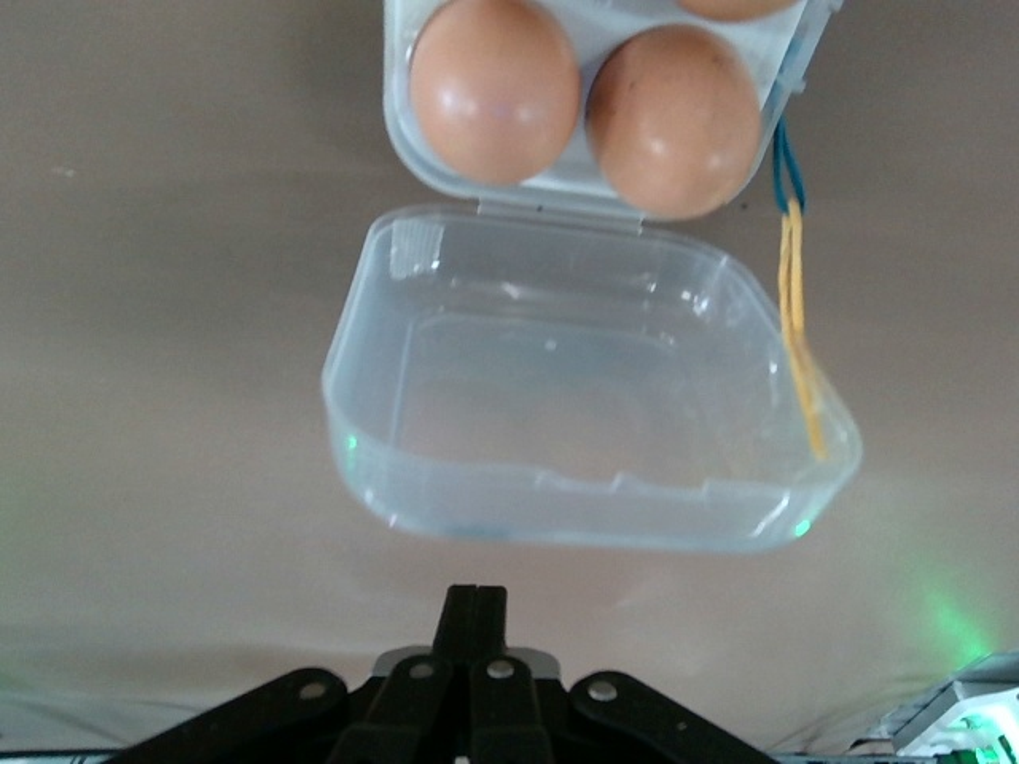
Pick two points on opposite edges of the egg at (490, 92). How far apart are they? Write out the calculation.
Actual size ≈ 4.0 cm
Endpoints: (409, 92), (580, 92)
Apparent size = 580 - 409 = 171 px
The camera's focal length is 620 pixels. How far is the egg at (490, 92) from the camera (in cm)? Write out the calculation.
Distance from the camera = focal length · actual size / apparent size = 620 · 4.0 / 171 = 14.5 cm
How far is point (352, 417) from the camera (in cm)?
12.9
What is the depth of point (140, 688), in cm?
48.8
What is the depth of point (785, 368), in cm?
14.8
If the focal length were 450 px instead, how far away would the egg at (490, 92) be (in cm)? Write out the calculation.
Distance from the camera = focal length · actual size / apparent size = 450 · 4.0 / 171 = 10.5 cm
